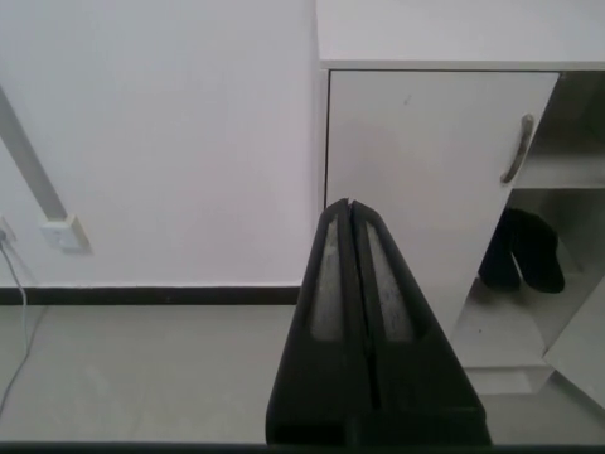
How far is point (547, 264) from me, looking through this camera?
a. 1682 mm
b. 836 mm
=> b.
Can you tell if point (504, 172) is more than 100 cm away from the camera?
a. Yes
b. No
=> b.
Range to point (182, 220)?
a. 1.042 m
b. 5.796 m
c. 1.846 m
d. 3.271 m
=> a.
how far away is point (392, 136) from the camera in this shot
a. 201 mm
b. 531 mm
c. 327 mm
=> b.
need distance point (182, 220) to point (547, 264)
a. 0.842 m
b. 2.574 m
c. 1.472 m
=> a.
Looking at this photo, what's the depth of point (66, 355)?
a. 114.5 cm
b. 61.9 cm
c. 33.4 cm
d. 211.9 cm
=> a.
